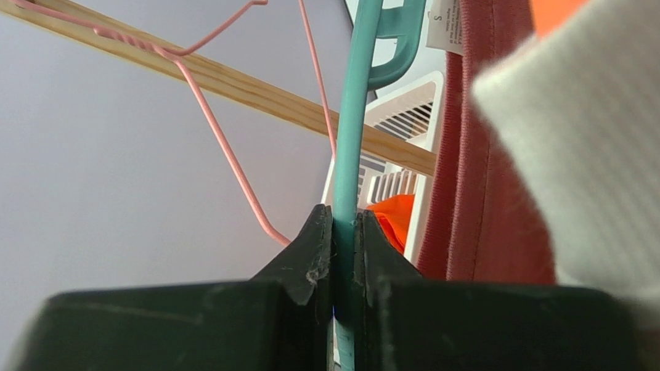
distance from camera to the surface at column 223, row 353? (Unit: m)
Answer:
I'd estimate 0.032 m.
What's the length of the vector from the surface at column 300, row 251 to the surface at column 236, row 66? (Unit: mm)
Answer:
Looks like 717 mm.
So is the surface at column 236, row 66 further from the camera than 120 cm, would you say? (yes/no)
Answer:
No.
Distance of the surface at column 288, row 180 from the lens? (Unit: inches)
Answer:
Depth: 31.4 in.
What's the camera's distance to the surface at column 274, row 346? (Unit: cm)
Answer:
Roughly 3.8 cm.
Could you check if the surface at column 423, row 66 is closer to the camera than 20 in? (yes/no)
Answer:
No.
